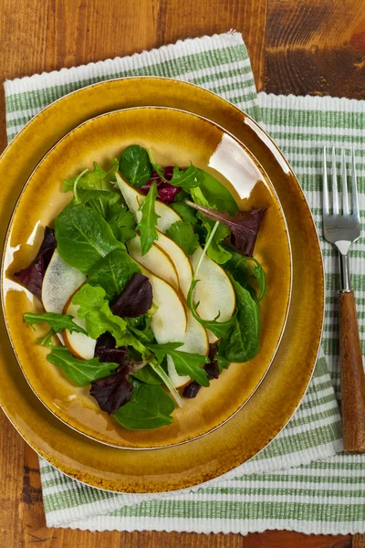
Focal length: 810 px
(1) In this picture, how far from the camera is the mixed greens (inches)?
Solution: 20.0
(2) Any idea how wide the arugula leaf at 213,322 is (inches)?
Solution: 1.2
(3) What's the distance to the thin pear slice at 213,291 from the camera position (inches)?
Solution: 20.5
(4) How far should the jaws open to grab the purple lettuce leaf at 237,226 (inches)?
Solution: 1.1
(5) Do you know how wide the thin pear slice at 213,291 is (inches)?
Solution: 1.0
